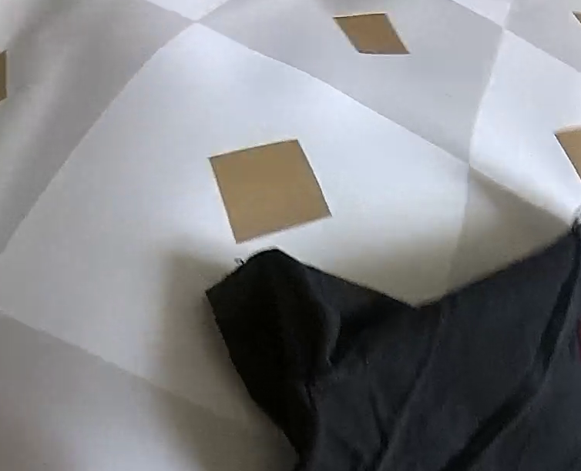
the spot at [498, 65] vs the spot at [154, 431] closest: spot at [154, 431]
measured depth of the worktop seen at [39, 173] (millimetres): 221
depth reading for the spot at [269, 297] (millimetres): 188
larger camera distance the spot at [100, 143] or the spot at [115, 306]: spot at [100, 143]
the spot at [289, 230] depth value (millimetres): 226
